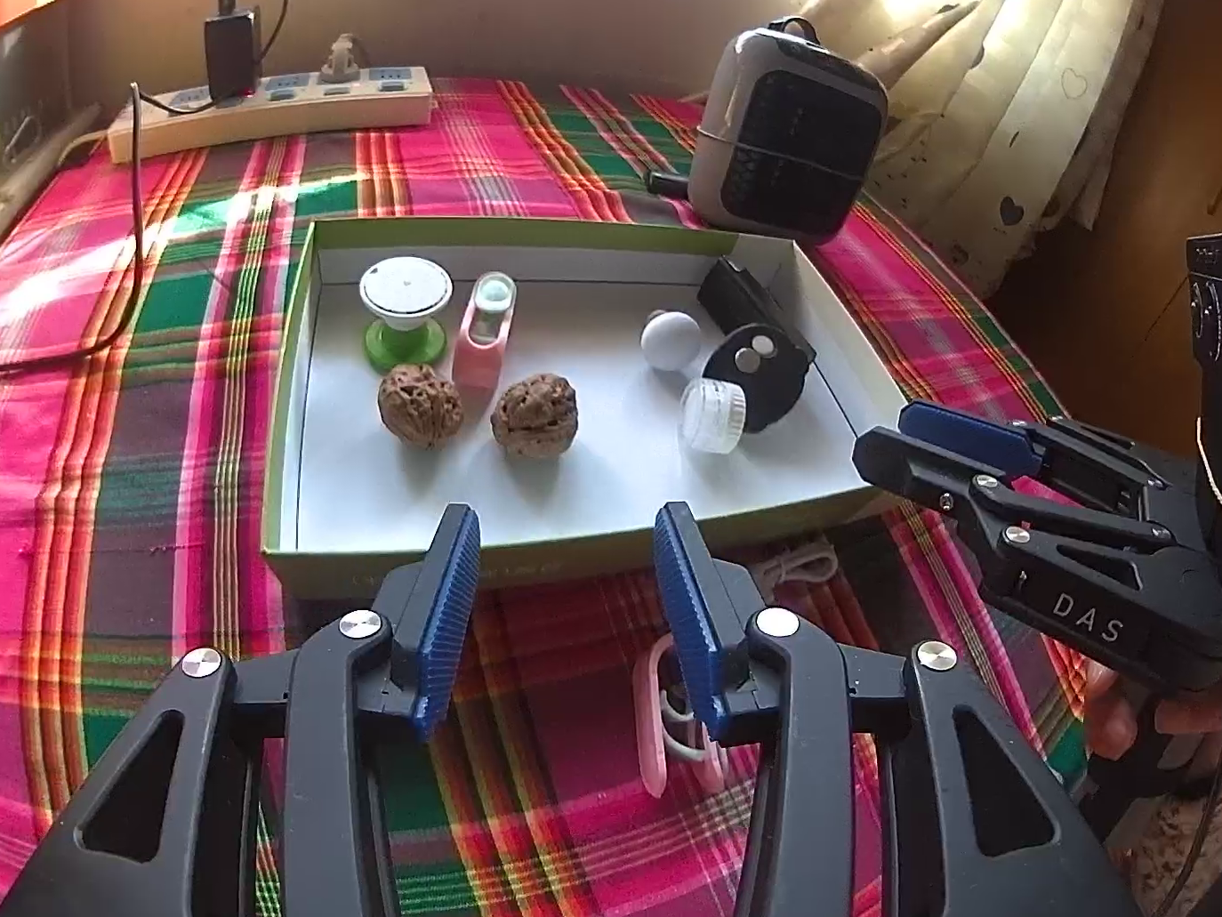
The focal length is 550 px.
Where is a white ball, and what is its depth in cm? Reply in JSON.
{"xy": [670, 340], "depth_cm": 22.2}
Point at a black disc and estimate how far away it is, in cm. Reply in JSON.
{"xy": [757, 371], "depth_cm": 21.5}
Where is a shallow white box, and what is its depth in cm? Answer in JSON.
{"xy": [557, 513], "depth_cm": 18.0}
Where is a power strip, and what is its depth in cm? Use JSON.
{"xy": [272, 113], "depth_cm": 31.2}
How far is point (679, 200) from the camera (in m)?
0.353
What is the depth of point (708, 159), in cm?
30.3
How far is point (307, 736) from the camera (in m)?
0.052
